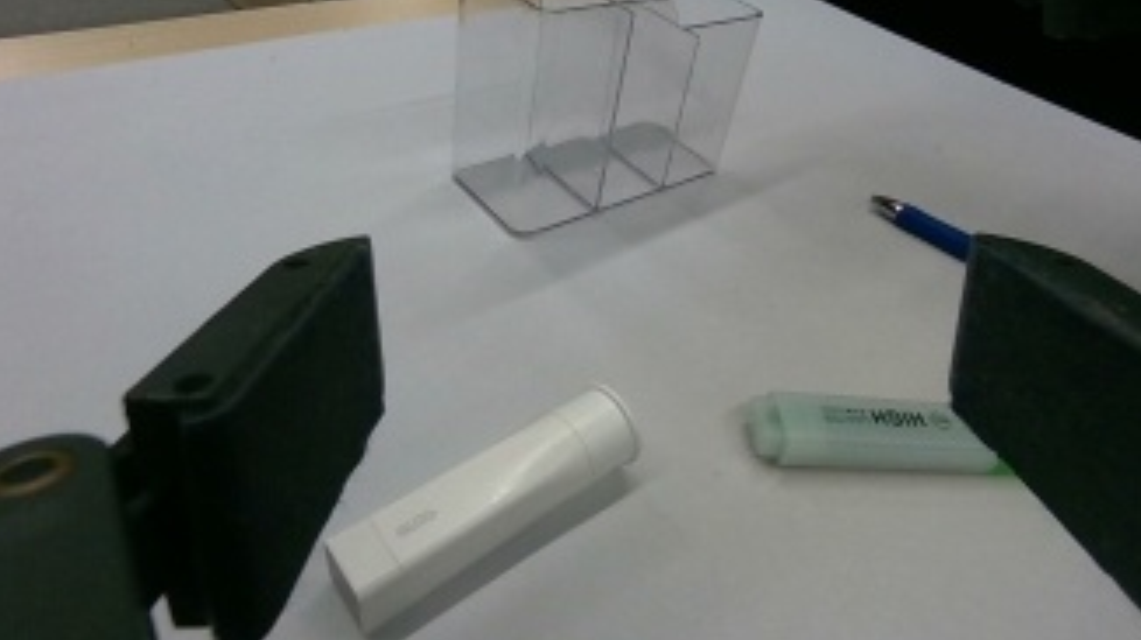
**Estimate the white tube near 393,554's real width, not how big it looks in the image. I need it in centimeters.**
Maybe 2.2 centimetres.

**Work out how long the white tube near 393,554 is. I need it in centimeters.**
Approximately 8.7 centimetres.

